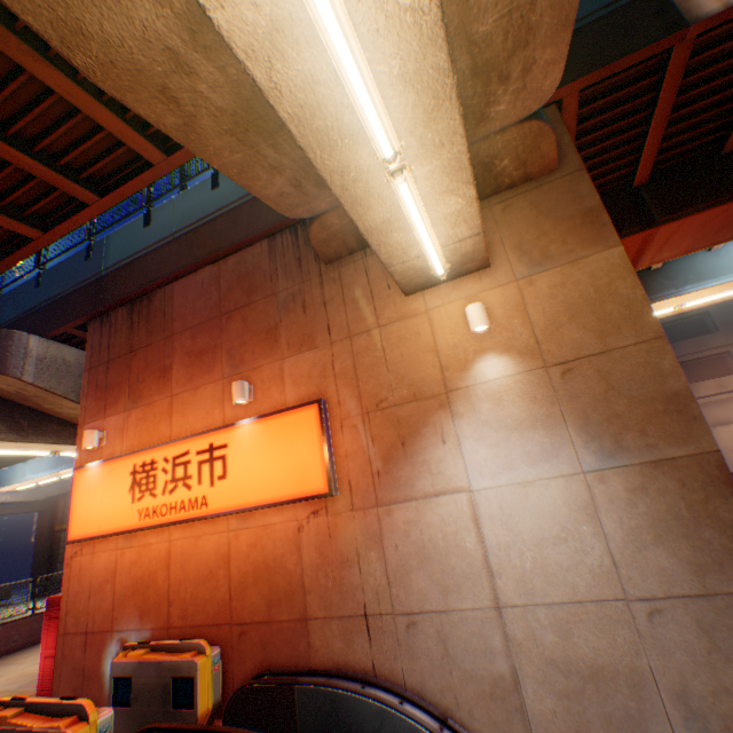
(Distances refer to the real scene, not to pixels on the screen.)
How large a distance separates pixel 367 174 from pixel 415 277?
232 centimetres

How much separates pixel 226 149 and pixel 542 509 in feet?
20.2

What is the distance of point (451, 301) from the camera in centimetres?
623

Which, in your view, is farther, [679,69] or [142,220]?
[142,220]

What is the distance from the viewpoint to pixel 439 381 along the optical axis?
5.97 m

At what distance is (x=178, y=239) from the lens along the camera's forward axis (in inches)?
386

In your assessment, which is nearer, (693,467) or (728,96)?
(693,467)

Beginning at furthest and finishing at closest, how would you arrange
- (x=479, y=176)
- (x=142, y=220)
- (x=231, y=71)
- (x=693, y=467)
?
(x=142, y=220)
(x=479, y=176)
(x=693, y=467)
(x=231, y=71)

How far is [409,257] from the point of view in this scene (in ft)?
18.0

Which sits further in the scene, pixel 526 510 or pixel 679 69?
pixel 679 69

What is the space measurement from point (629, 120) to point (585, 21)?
6.84 ft

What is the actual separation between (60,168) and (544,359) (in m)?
8.92

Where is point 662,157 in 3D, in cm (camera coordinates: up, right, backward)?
(485, 687, -850)

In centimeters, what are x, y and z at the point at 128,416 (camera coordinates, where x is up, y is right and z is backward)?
(-118, -564, -870)

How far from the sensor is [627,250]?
9.19m

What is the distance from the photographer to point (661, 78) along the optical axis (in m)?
6.80

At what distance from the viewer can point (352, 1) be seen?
256cm

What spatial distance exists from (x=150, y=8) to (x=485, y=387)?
5.49 meters

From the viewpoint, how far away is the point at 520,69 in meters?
4.45

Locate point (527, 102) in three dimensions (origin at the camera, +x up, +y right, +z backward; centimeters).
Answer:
(365, 222, -507)

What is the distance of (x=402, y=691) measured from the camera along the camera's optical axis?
493cm

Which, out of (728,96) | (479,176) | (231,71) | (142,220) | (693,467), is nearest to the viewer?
(231,71)

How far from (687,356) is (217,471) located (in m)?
31.0
